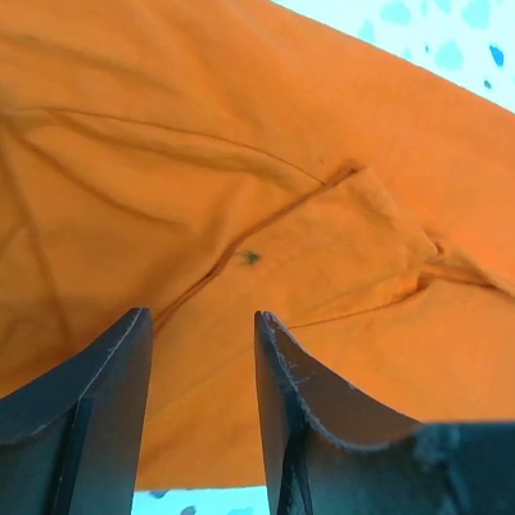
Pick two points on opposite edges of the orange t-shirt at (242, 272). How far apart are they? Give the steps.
True size ≈ 20.3 cm
Edges: (203, 485), (290, 12)
Size in the image = √((290 − 203)² + (485 − 12)²) = 481 px
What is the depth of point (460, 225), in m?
0.273
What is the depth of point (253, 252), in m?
0.206
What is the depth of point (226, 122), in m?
0.188
